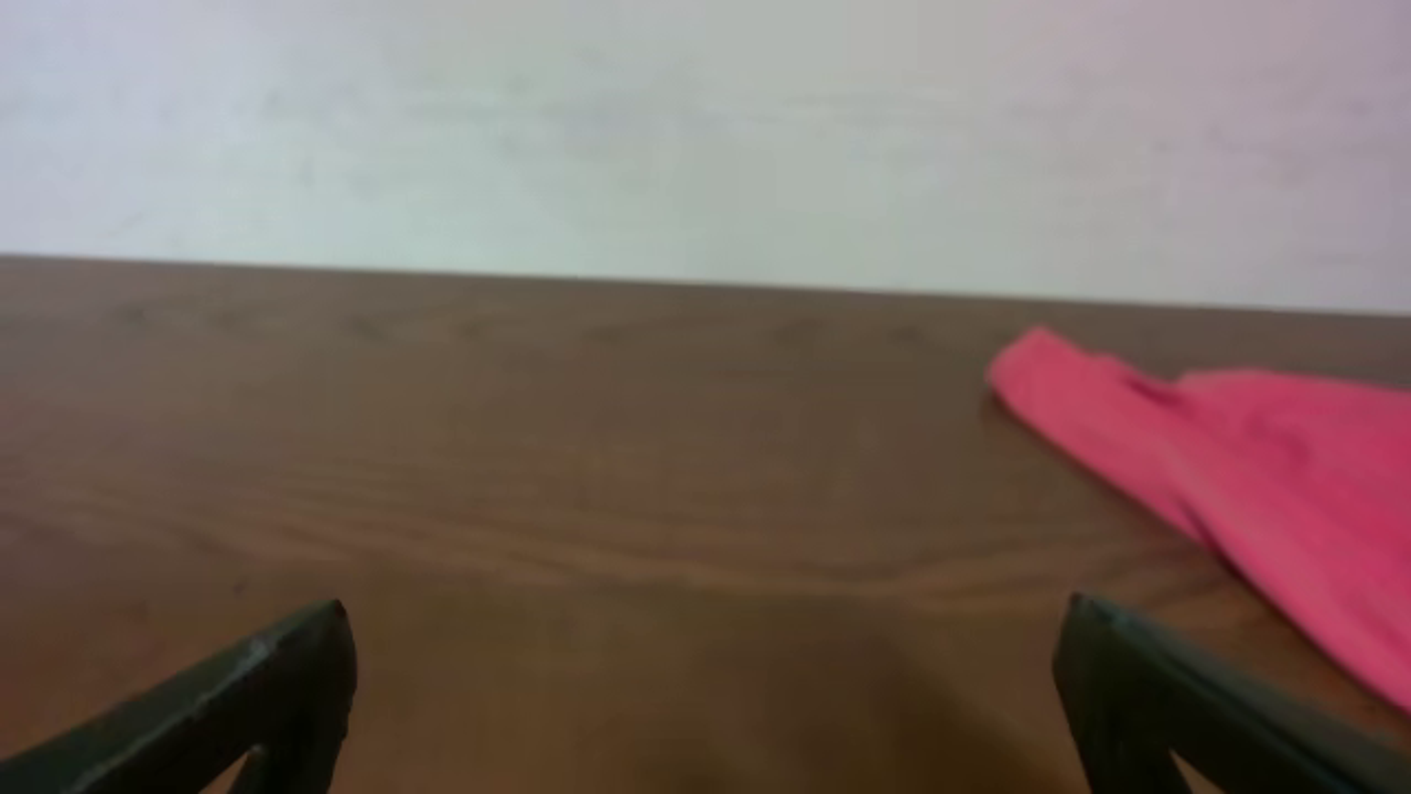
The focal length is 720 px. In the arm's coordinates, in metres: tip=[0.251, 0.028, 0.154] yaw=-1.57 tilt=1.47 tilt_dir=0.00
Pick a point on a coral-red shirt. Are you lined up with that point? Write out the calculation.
Coral-red shirt: at (1246, 477)
Spot straight below the gripper: below the picture
Error right in the picture ≈ 0.277 m
Error up in the picture ≈ 0.229 m
Picture right, in the arm's axes = (cos(yaw), sin(yaw)) = (cos(-1.57), sin(-1.57)) = (0.001, -1.000)
Picture up, in the arm's axes = (-sin(yaw), cos(yaw)) = (1.000, 0.001)
Move = error right * picture right + error up * picture up = 0.277 * (0.001, -1.000) + 0.229 * (1.000, 0.001) = (0.229, -0.277) m
New position = tip + move = (0.251, 0.028) + (0.229, -0.277) = (0.480, -0.249) m
Length of the move = sqrt(0.229^2 + (-0.277)^2) = 0.359 m
Lined up (within 0.02 m)? 0.359 >= 0.02, so no
